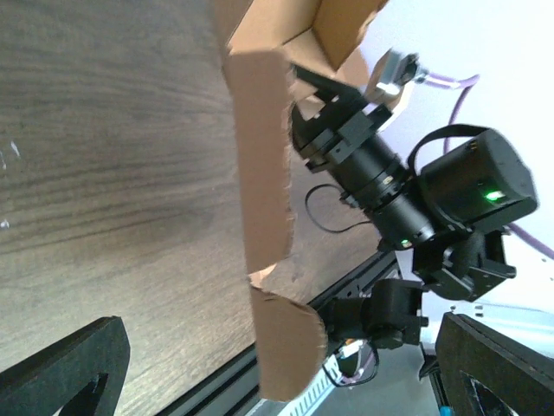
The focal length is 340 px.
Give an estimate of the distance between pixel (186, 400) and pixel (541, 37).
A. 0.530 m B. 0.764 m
B.
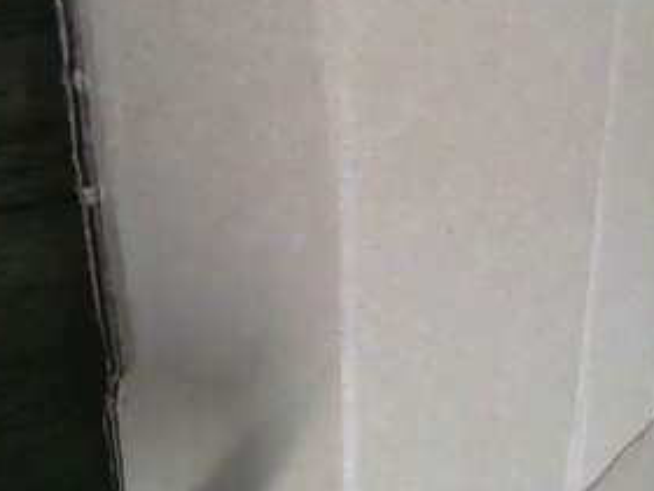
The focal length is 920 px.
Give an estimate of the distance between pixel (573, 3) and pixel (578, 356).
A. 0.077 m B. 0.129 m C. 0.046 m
A.
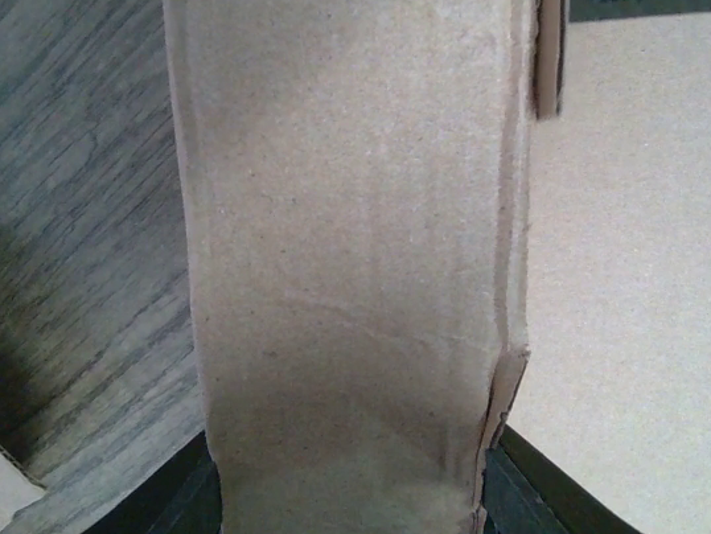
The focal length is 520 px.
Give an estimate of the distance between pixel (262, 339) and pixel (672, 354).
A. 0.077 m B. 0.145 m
B.
